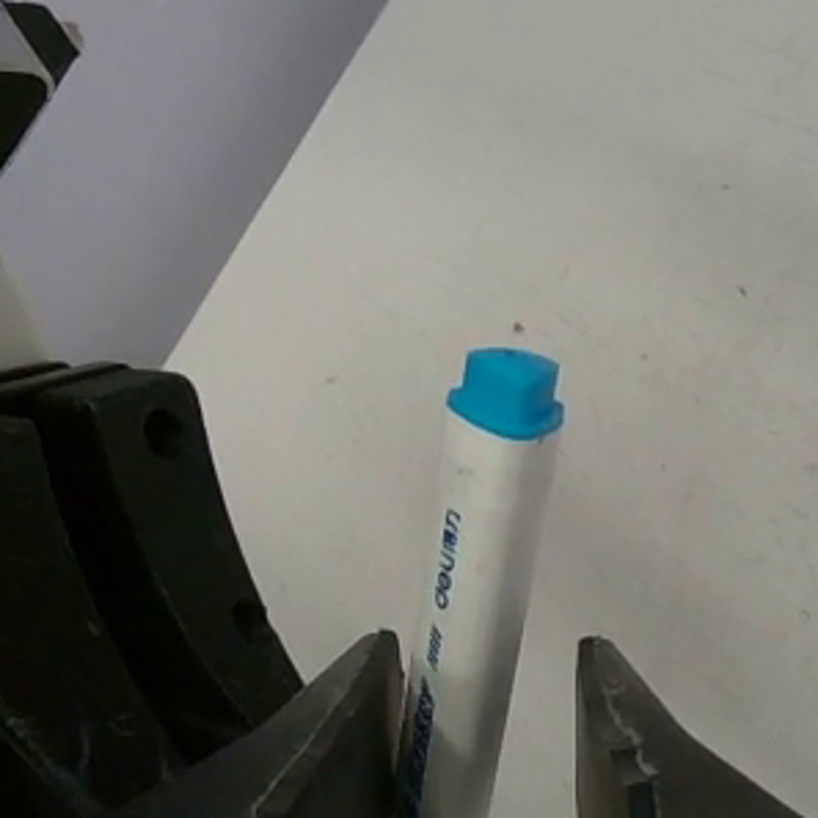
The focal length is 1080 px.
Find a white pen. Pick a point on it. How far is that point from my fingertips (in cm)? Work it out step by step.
Where the fingertips would meet: at (486, 665), depth ≈ 14.9 cm
White pen: at (505, 417), depth ≈ 11.1 cm
Ahead = object depth − fingertip depth = 11.1 − 14.9 = -3.8 cm
Right of the fingertips ≈ 0.4 cm
Down from the fingertips ≈ -3.0 cm
Total distance = √(ahead² + right² + down²) = √((-3.8)² + 0.4² + (-3.0)²) = 4.9 cm
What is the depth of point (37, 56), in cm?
13.5
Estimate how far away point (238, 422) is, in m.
0.57
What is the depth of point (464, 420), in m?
0.11
